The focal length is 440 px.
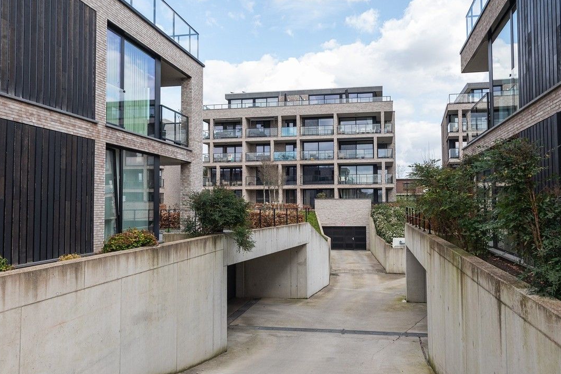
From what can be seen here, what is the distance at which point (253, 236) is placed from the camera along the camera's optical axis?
15.4m

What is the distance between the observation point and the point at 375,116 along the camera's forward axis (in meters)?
45.4

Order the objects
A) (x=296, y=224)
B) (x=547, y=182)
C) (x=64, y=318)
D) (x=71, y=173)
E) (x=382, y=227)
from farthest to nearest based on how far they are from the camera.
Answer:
(x=382, y=227) > (x=296, y=224) > (x=71, y=173) > (x=547, y=182) > (x=64, y=318)

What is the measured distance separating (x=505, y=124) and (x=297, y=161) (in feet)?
109

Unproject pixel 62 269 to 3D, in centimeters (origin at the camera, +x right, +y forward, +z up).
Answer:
(-306, 643, -116)

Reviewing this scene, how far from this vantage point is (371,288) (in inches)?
923

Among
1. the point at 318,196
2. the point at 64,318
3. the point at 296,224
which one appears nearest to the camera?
the point at 64,318

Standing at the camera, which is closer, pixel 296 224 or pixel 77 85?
pixel 77 85

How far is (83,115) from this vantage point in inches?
430

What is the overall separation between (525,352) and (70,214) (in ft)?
30.7

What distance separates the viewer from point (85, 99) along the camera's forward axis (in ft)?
36.1

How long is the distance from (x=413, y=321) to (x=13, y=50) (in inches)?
576

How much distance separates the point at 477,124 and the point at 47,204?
43.8ft

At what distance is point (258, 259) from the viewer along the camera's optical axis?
2127 centimetres

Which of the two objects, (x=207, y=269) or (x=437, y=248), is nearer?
(x=437, y=248)

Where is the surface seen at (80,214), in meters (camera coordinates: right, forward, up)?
(-4.66, 10.60, -0.64)

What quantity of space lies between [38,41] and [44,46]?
20 centimetres

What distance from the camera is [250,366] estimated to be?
1122 centimetres

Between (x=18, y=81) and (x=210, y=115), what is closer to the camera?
(x=18, y=81)

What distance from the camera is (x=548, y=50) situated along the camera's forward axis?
8.85 m

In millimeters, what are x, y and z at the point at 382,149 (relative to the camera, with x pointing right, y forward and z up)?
(10697, 45568, 3935)

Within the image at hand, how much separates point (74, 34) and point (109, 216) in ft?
15.1

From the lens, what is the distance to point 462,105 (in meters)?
42.8
